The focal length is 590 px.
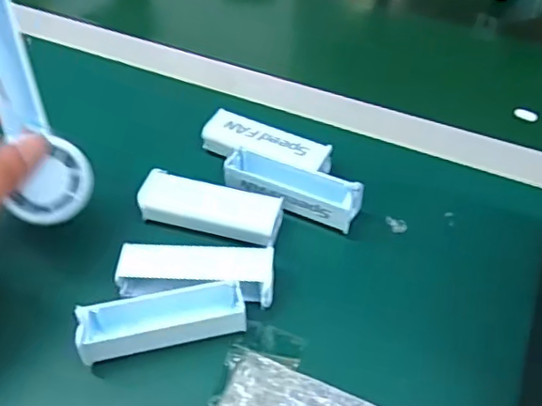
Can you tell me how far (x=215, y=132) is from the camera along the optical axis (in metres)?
0.469

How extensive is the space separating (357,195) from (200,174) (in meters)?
0.138

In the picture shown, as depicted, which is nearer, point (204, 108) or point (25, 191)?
point (25, 191)

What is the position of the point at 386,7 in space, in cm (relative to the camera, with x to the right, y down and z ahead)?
(21.7, -36.9, 110.8)

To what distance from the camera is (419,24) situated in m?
1.110

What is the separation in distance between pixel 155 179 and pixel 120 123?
51mm

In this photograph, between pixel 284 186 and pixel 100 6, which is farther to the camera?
pixel 100 6

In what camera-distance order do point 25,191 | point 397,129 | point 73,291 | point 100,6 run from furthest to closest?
point 100,6 → point 397,129 → point 73,291 → point 25,191

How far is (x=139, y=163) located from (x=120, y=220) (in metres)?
0.048

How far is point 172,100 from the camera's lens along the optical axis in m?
0.467

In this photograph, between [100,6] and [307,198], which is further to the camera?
[100,6]

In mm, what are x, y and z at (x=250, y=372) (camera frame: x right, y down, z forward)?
(-12, 104, 363)

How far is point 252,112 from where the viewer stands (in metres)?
0.493

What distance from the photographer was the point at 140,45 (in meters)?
0.436

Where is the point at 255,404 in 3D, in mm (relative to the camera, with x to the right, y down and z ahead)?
(-9, 120, 351)

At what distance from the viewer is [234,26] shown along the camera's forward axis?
4.833 ft

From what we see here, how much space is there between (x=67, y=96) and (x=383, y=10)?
0.839 meters

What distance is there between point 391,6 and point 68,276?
2.916 ft

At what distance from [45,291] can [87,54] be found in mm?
169

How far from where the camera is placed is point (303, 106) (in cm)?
48.8

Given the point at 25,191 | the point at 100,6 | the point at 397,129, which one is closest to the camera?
the point at 25,191

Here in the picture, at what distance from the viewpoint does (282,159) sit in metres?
0.451

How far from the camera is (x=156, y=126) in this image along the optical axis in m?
0.464
